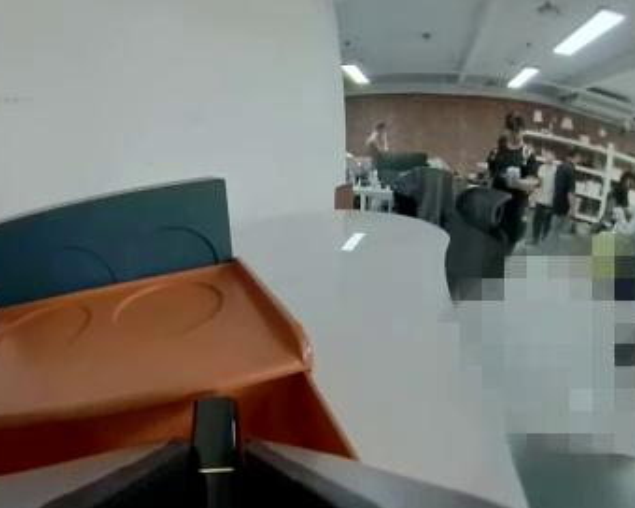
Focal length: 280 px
The spot at pixel (451, 232) is at a depth of 144.0 cm.
The camera sees the spot at pixel (77, 189) at a depth of 34.5 cm.
Looking through the camera, the spot at pixel (275, 329) is about 16.0 cm away.
